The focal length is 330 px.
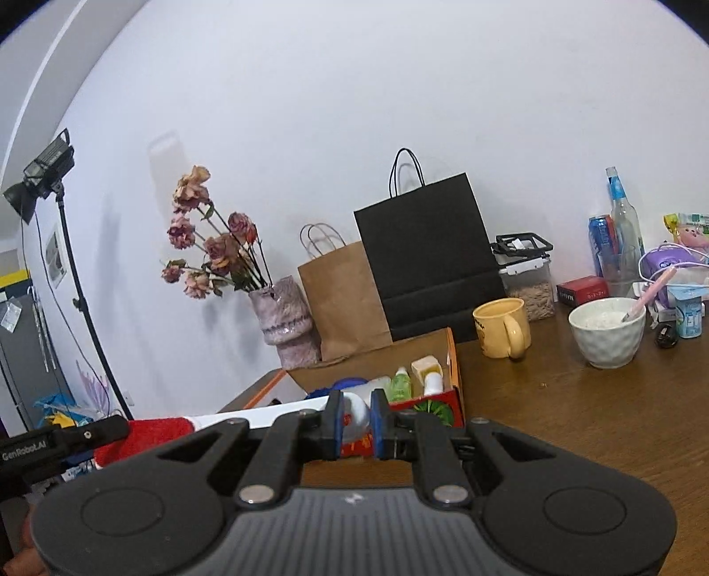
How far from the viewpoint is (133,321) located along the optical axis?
4.065 ft

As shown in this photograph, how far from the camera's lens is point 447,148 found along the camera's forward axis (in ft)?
2.149

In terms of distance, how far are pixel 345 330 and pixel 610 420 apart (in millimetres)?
614

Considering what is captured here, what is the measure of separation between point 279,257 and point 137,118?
924 millimetres

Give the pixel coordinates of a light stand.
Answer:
(72, 261)

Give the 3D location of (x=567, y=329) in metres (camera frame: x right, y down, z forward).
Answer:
(0.382, 0.017, 0.508)

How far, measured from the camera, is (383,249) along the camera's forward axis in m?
0.670

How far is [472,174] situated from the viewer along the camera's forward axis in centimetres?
65.5

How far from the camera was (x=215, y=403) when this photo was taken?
118.0cm

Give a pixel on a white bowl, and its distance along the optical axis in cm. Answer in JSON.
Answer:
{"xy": [607, 330], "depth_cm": 31.4}

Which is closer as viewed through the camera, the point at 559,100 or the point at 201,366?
the point at 559,100

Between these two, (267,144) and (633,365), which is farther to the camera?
(267,144)

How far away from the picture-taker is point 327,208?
796 mm

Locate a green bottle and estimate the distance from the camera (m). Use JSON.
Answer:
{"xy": [401, 383], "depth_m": 0.495}

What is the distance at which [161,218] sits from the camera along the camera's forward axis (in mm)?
1007

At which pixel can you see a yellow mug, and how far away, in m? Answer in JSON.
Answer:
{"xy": [505, 328], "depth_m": 0.484}

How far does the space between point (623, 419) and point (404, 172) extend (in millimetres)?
658

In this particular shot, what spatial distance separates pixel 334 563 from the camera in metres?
0.039

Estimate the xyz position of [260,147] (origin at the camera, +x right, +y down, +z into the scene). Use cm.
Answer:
(-26.4, -47.8, 80.2)

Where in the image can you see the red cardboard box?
(426, 406)

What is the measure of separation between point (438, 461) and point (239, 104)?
3.411 ft

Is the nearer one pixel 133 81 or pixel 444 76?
pixel 444 76
